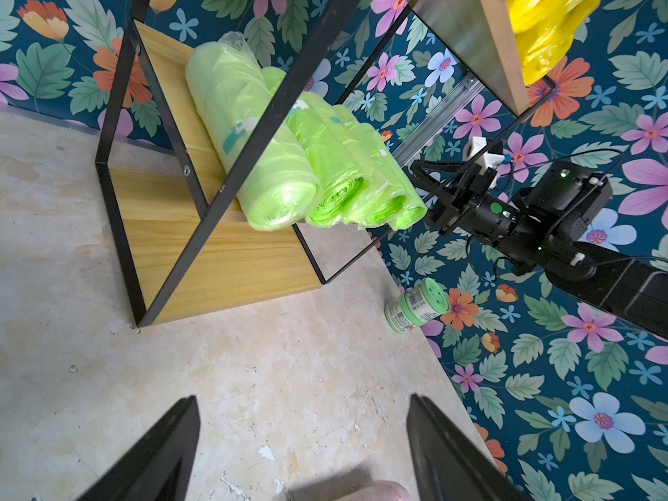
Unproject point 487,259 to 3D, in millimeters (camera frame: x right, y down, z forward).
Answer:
(342, 20, 665)

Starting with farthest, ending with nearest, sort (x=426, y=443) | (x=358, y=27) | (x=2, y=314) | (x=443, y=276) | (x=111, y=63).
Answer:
1. (x=443, y=276)
2. (x=358, y=27)
3. (x=111, y=63)
4. (x=2, y=314)
5. (x=426, y=443)

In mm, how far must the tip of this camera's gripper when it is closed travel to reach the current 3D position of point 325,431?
295

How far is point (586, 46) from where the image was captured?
1.871 ft

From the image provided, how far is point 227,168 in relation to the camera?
189 mm

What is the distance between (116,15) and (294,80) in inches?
13.44

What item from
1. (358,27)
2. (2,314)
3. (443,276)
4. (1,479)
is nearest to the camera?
(1,479)

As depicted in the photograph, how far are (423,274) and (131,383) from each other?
66.3 cm

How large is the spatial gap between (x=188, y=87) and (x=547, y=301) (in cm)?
69.9

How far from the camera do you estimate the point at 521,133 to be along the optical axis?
2.071 feet

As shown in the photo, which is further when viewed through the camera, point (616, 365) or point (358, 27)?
point (616, 365)

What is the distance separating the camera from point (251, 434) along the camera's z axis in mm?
282

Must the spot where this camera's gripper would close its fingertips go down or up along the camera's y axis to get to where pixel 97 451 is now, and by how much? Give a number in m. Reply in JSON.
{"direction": "down", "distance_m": 0.094}

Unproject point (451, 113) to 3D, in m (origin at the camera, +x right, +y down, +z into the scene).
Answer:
(0.271, -0.302, 0.690)

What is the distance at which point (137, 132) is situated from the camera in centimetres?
40.5

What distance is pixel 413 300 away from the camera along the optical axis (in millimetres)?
551

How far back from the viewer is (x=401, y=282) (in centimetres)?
78.8

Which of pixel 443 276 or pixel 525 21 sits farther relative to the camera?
pixel 443 276

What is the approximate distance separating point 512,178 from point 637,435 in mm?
473

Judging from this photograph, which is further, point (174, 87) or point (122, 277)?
point (122, 277)

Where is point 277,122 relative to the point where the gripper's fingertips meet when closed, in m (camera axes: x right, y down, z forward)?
(-0.021, -0.113, 0.048)

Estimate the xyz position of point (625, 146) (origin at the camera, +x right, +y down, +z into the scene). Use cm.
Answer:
(50.4, -17.0, 54.1)

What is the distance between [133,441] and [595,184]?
0.524 metres

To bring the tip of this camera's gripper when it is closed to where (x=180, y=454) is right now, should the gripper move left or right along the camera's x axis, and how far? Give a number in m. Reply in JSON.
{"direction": "left", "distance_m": 0.035}

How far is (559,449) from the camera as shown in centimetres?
58.6

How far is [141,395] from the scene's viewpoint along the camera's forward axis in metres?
0.234

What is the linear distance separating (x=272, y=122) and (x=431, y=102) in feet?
2.136
